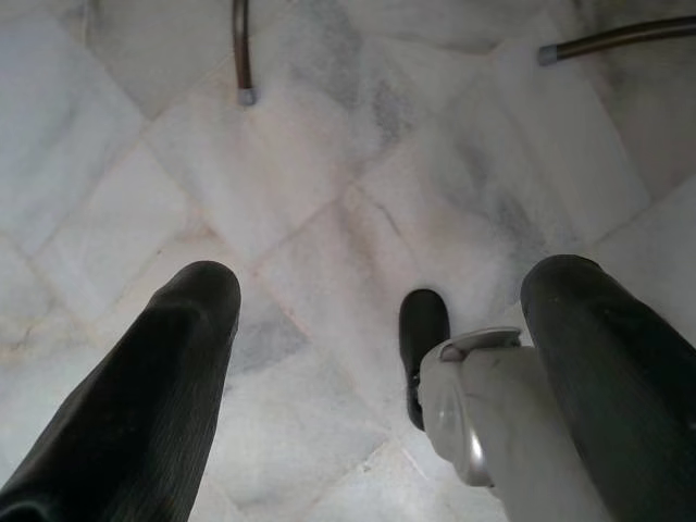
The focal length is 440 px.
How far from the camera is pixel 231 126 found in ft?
2.045

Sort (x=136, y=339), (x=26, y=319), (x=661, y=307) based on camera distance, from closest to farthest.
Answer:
(x=136, y=339) < (x=661, y=307) < (x=26, y=319)

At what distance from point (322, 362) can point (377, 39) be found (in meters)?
0.456

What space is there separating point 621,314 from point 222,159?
2.017 ft

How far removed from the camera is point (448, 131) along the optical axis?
0.603 m

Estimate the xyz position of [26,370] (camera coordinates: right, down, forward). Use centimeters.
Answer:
(-47.7, 16.1, 64.2)

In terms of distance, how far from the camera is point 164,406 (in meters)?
0.062

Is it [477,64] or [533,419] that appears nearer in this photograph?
[533,419]

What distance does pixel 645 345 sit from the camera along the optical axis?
0.067 m

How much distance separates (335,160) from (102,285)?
0.382m

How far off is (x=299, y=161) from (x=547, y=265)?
0.550m

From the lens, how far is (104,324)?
2.081 ft

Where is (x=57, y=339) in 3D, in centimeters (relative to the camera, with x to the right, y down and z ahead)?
(-43.0, 11.6, 63.9)

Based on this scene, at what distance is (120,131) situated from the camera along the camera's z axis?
637 mm

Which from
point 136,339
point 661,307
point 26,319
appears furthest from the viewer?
point 26,319

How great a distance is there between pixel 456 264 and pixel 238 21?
415 mm

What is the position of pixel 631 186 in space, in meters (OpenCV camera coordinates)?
(0.375, -0.100, 0.587)

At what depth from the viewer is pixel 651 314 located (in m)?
0.074

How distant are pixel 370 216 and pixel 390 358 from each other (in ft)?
0.641

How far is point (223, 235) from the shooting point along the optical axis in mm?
623

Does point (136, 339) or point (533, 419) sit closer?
point (136, 339)

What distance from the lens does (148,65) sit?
0.635m

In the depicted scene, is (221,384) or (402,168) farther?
(402,168)
